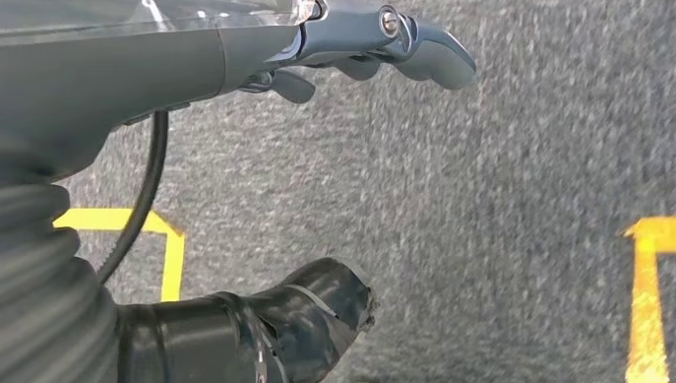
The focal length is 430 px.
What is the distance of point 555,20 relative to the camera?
2.070 feet

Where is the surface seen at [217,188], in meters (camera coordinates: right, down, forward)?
(-0.224, -0.006, 0.809)

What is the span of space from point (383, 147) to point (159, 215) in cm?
46.2

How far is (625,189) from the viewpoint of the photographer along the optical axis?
564 mm

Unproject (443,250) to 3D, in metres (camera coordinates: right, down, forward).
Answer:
(0.161, 0.089, 0.643)

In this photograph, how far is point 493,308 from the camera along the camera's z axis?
0.61 metres

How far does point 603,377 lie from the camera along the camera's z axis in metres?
0.55

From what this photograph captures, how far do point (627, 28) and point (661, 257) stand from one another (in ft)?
1.09

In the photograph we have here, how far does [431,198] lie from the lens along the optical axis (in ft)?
2.17

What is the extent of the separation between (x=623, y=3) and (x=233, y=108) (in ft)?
2.23

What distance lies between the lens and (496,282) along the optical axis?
609mm

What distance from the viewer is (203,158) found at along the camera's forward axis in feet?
2.73

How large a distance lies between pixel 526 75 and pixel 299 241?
0.46m

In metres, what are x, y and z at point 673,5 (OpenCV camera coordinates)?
(0.484, -0.268, 0.573)

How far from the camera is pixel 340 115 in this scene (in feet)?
2.43

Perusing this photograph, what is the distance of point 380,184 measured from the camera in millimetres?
695

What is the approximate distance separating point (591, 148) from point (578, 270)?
0.573 feet

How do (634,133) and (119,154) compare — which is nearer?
(634,133)

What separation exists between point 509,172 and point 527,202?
5.1cm

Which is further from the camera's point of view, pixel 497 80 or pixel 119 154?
pixel 119 154
